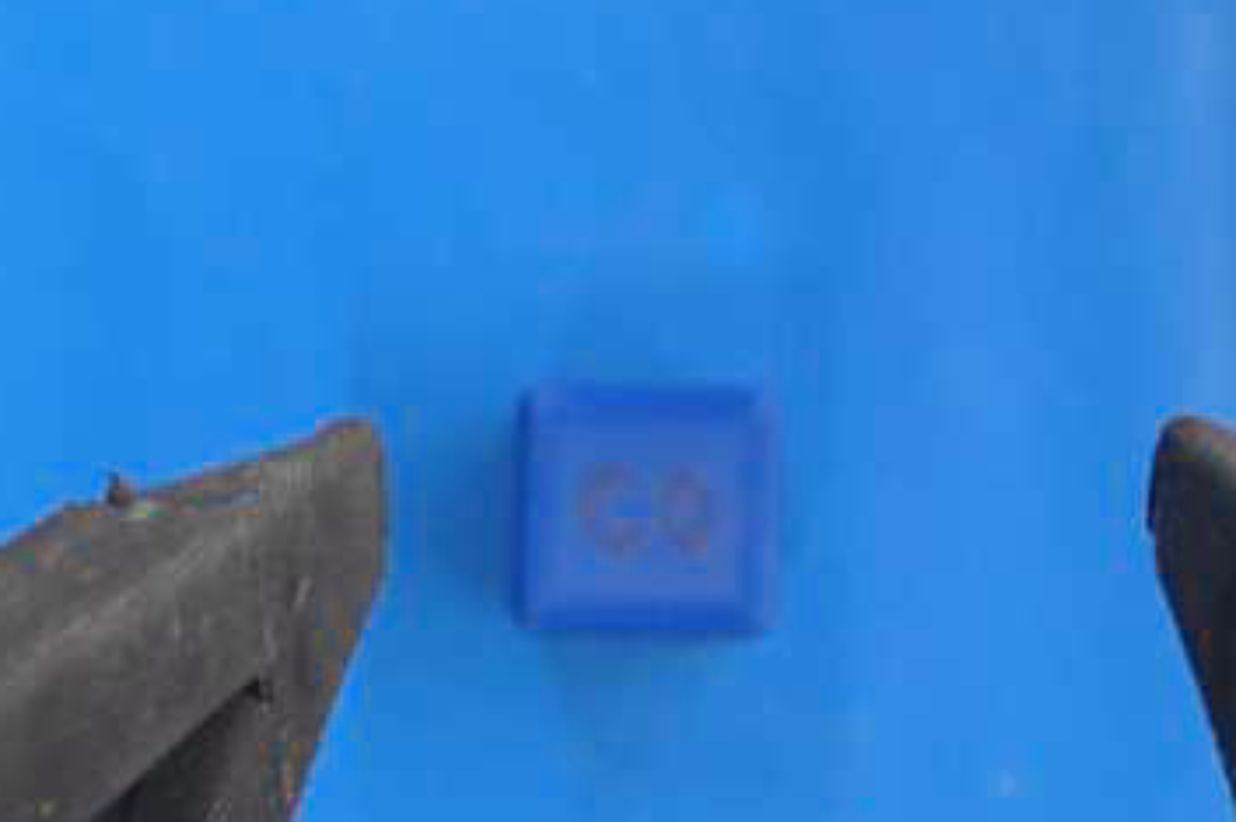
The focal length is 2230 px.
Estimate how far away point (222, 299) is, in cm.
37.3
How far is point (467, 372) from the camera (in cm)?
37.5
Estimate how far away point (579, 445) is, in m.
0.334
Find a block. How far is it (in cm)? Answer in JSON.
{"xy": [646, 508], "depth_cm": 33.4}
